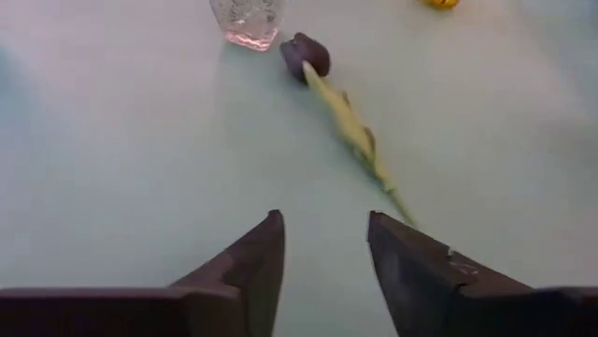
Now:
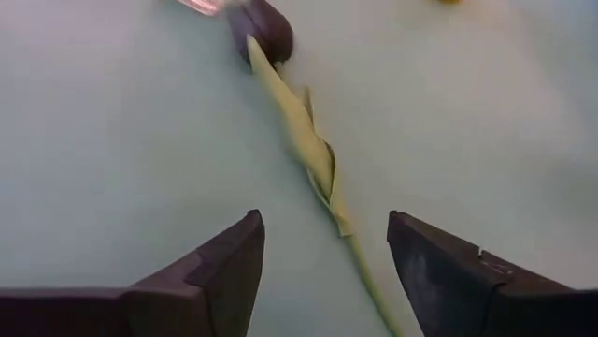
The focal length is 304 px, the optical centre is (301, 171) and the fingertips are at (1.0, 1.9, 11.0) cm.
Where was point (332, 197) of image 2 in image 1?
[375, 162]
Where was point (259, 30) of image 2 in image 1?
[307, 54]
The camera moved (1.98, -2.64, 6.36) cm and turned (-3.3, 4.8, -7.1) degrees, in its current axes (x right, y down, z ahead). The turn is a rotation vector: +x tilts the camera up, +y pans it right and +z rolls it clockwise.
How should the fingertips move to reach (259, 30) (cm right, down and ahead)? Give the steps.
Same point in image 1: (307, 54)
Lens distortion: small
Without the rotation = (307, 54) rotated by (3.3, -4.8, 7.1) degrees = (297, 34)
Shift in x = 297 - 259 = 38 px
Pixels from centre = 297 - 301 = -4 px
Depth = (focal length * move right - pixels from centre * move ahead) / shift = (304 * 1.98 - (-4) * 6.36) / 38 = (601.92 - (-25.44)) / 38 = 627.36 / 38 = 16.5 cm
Right of the camera = (x - centre x) * depth / focal length = (259 - 301) * 16.5 / 304 = -2.3 cm
Down from the camera = (y - centre y) * depth / focal length = (30 - 171) * 16.5 / 304 = -7.7 cm
From the fingertips = (right, down, depth) - fingertips = (-2.3, -7.7, 16.5) - (1.0, 1.9, 11.0) = (-3.3, -9.6, 5.5) cm
Between the fingers? no
